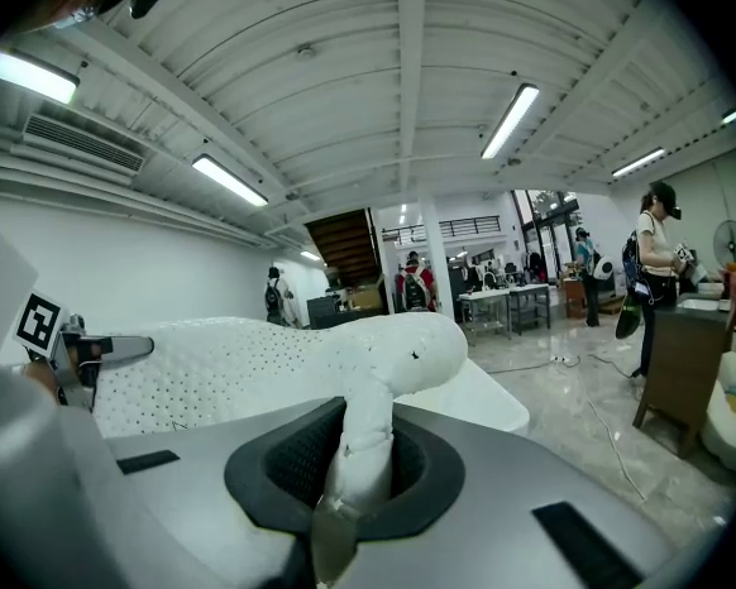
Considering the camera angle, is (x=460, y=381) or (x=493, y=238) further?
(x=493, y=238)

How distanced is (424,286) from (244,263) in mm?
3427

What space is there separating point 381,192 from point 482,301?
2.444 meters

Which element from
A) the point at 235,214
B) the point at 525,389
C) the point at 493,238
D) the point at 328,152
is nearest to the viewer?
the point at 525,389

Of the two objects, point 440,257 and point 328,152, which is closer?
point 328,152

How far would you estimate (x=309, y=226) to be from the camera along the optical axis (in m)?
3.754

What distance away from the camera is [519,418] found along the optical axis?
487 mm

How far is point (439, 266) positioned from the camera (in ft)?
9.699

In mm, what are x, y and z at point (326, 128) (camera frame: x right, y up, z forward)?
(-407, 1766, 1656)

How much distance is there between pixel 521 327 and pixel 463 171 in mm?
2971

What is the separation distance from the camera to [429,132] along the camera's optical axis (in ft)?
6.271

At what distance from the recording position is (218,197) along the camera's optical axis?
2.204m

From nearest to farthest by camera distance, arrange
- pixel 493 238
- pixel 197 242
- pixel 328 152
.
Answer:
pixel 328 152 < pixel 197 242 < pixel 493 238

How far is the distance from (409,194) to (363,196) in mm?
787

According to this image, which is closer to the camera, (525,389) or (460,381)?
(460,381)

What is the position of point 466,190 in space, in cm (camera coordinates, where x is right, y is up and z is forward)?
(177.7, 188.9, 307.5)

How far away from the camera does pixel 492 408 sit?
59.1 centimetres

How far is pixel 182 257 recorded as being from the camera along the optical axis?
6.887 ft

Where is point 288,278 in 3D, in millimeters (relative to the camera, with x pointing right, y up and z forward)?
(-2106, 436, 4887)

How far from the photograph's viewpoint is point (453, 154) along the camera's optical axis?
84.67 inches

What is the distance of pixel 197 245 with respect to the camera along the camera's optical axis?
2383 mm

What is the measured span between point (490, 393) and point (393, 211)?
4.243 meters

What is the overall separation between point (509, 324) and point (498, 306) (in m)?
0.389
